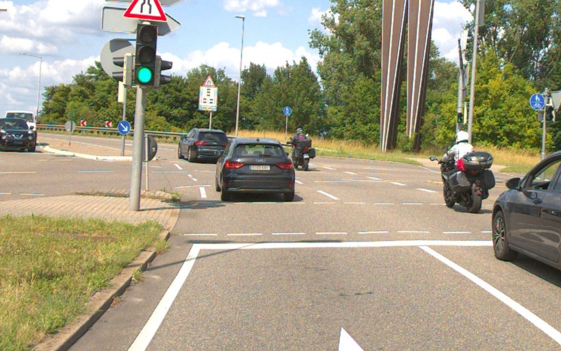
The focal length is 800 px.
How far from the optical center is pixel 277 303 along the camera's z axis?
7602mm

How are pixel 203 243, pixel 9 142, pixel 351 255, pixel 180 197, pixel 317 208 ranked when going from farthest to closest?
1. pixel 9 142
2. pixel 180 197
3. pixel 317 208
4. pixel 203 243
5. pixel 351 255

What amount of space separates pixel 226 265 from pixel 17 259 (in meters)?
2.35

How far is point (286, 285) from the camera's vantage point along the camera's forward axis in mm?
8577

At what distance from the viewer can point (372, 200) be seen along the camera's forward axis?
19636 millimetres

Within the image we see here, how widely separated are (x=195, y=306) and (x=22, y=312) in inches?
66.5

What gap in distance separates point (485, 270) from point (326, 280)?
1952mm

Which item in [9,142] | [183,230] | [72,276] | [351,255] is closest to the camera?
[72,276]

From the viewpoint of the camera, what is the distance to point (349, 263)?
9.80 meters

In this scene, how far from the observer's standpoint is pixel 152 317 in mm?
7025

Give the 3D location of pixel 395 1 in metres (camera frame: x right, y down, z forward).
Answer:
(8.33, -12.02, 57.22)

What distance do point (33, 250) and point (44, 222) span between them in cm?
271

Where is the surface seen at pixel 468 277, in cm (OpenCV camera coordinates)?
(209, 108, 884)

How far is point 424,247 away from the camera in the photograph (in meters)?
11.3

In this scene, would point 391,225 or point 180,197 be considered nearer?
point 391,225

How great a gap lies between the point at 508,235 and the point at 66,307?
226 inches

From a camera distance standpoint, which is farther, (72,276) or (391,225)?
(391,225)

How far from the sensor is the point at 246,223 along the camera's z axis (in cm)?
1441

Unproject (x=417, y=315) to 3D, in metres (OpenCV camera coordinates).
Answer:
(1.20, 1.17, 7.06)

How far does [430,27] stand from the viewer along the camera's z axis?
56202 millimetres

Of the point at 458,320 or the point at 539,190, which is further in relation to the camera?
the point at 539,190

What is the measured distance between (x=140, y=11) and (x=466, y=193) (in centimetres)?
754

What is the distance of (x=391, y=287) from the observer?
8342 millimetres
